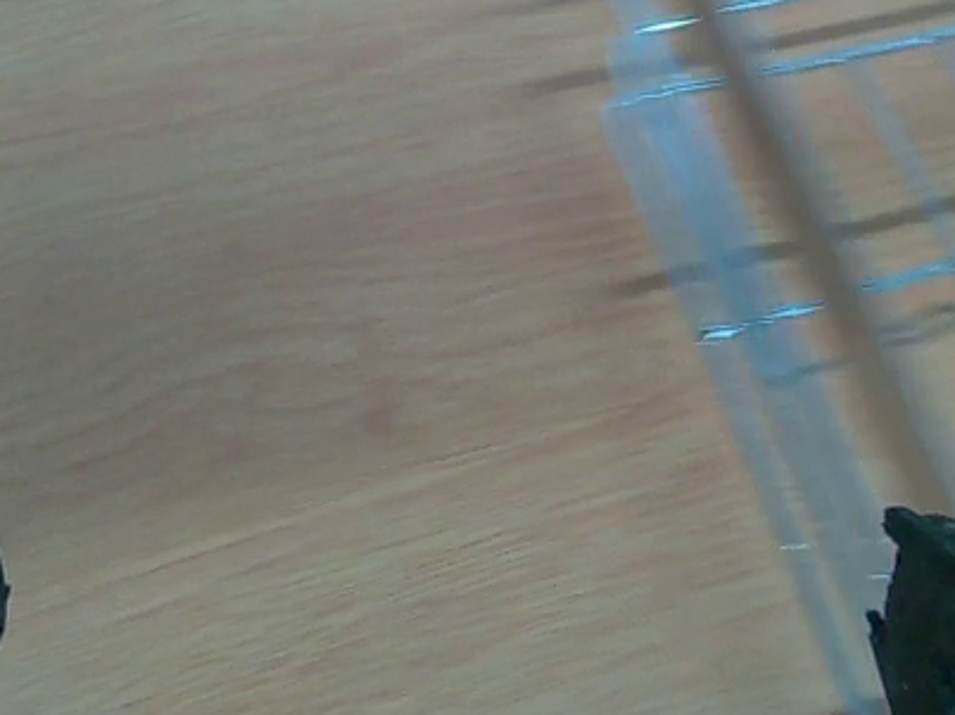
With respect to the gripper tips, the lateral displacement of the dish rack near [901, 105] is 14 cm to the right.
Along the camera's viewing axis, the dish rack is 27 cm out.
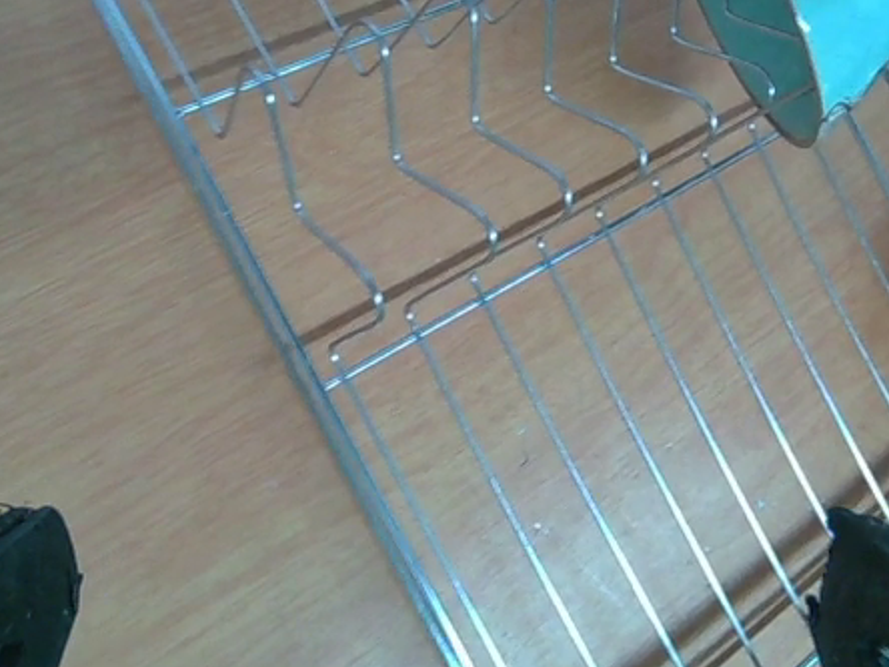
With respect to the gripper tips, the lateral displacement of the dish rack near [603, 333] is 7 cm to the right.
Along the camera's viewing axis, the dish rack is 34 cm out.
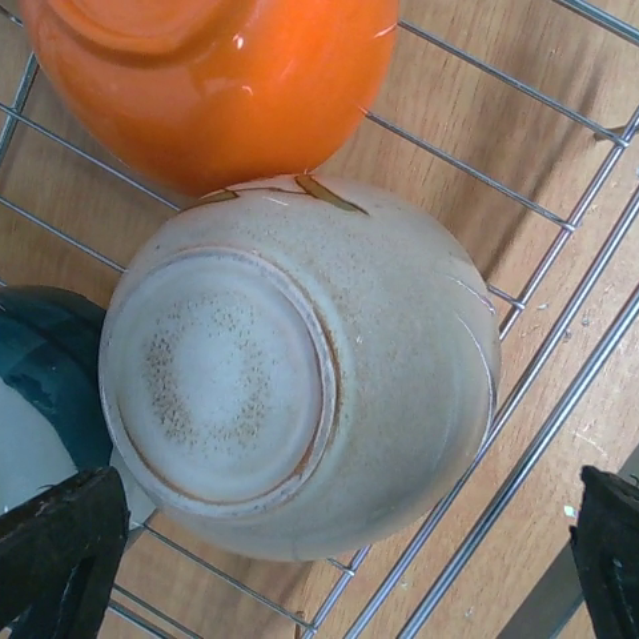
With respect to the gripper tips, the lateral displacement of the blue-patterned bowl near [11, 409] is 9 cm to the left.
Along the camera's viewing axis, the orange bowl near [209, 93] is 13 cm out.
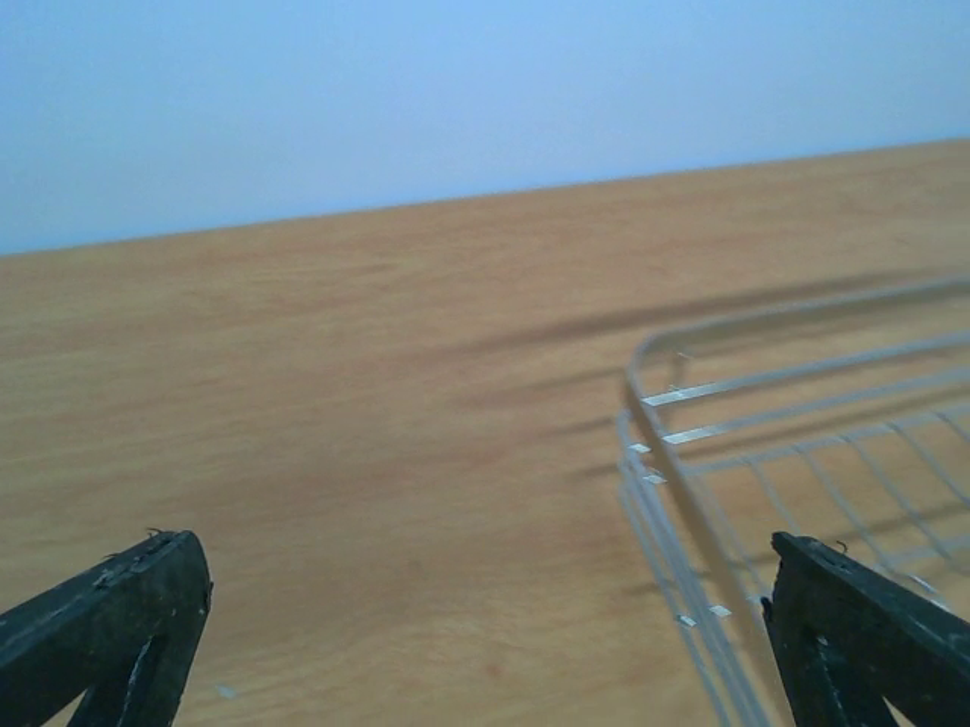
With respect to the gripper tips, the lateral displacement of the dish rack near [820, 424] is 19 cm to the right.
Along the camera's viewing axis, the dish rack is 34 cm out.
